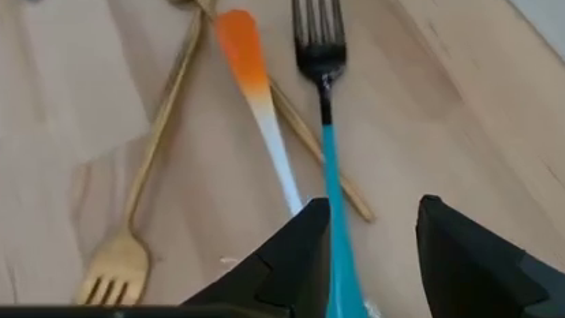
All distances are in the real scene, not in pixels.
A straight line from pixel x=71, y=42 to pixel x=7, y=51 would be 3.6 centimetres long.
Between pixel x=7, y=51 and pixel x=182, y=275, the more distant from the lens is pixel x=7, y=51.
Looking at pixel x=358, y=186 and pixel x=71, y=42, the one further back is pixel x=71, y=42.
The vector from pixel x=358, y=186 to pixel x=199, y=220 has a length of 7.1 centimetres.
